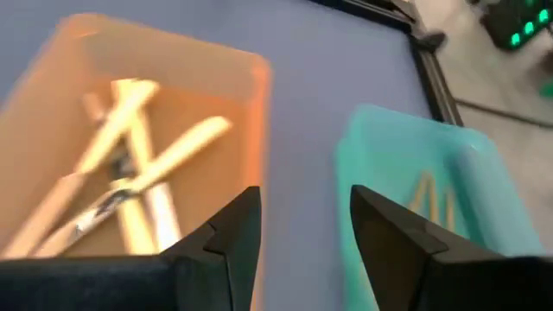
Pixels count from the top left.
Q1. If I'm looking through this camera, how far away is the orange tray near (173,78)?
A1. 308 millimetres

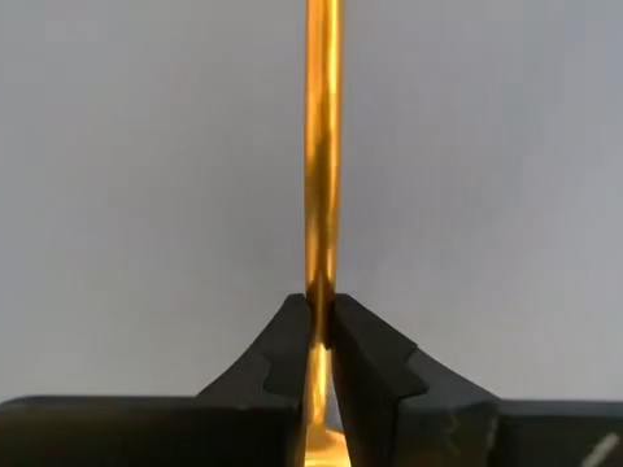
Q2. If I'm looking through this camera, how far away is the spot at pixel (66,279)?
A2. 109 millimetres

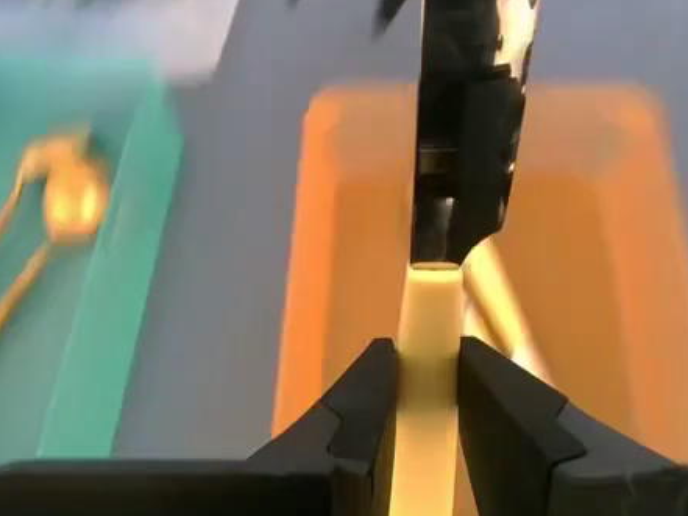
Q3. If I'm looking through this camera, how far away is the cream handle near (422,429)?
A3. 98 millimetres

